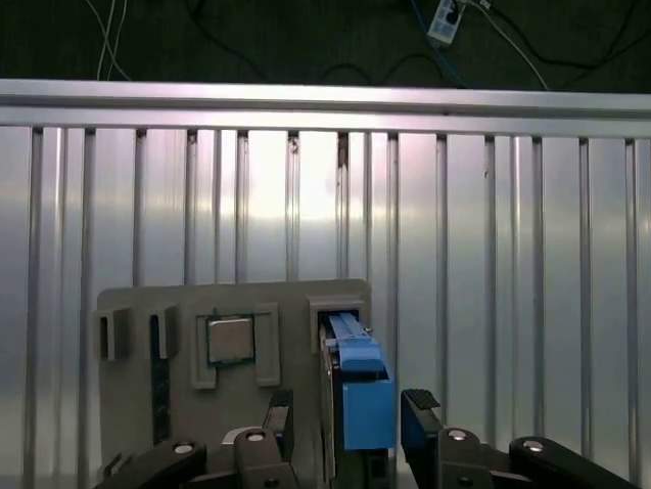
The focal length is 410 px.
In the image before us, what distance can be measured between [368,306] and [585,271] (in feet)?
0.602

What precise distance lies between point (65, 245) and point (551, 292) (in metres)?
0.390

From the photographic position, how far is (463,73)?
47.54 inches

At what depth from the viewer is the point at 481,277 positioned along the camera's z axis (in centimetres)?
32.7

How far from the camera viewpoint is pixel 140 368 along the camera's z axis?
0.303 m

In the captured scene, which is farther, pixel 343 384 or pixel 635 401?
pixel 635 401

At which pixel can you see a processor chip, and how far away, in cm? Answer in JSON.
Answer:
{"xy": [230, 339], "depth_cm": 29.7}

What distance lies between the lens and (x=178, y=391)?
0.995 ft

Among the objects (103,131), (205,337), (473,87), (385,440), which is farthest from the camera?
(473,87)

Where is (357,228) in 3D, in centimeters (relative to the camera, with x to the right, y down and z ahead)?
(2.5, -1.3, 32.4)

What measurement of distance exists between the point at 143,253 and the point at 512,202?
11.80 inches

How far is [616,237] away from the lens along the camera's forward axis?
0.334 m

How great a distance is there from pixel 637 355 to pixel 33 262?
492 millimetres

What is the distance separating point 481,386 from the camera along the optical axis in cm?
32.3

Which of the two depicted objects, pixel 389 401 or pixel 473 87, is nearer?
pixel 389 401

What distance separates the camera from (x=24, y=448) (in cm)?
30.4

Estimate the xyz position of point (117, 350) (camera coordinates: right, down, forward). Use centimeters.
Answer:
(-14.8, 7.5, 28.5)

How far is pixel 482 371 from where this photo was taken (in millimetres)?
324
